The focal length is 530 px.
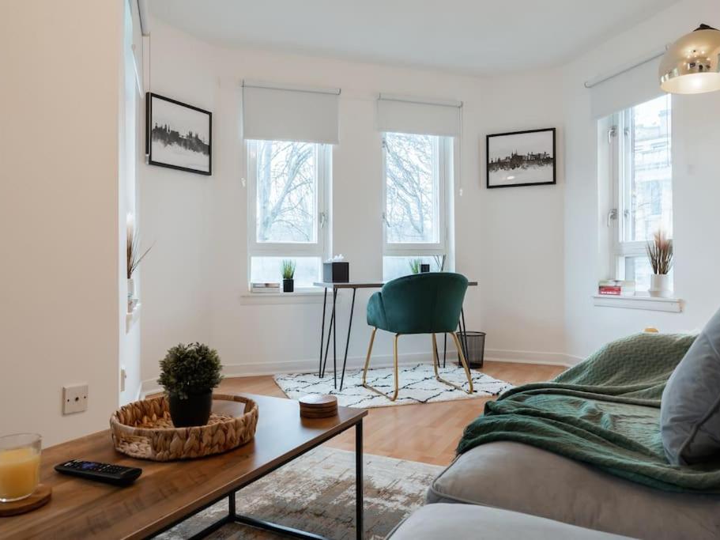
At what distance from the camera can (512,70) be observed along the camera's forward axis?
4.77 meters

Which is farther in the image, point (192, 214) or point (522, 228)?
point (522, 228)

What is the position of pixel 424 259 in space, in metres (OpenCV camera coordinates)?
(0.60, -0.10, 4.88)

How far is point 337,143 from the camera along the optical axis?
451 centimetres

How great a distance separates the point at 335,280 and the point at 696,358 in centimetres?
313

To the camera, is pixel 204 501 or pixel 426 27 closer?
pixel 204 501

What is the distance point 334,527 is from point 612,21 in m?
3.93

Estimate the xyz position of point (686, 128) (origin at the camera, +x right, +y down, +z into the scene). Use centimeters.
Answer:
(214, -93, 347)

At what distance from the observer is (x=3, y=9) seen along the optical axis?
176 cm

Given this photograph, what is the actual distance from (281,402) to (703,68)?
209 cm

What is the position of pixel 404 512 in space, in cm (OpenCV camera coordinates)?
(15, 81, 177)

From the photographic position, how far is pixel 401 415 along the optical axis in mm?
3080

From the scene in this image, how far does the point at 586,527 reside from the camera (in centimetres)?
92

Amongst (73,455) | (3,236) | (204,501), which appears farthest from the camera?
(3,236)

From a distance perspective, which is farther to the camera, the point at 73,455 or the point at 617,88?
the point at 617,88

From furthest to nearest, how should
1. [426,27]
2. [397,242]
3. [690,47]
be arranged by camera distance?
[397,242], [426,27], [690,47]

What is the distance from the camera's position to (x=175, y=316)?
12.7 ft

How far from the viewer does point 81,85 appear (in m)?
1.91

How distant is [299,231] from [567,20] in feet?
8.52

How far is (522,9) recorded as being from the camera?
368cm

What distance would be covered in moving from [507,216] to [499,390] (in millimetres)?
1826

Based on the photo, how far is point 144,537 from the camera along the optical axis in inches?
32.4

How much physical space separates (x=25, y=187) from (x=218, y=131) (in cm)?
253
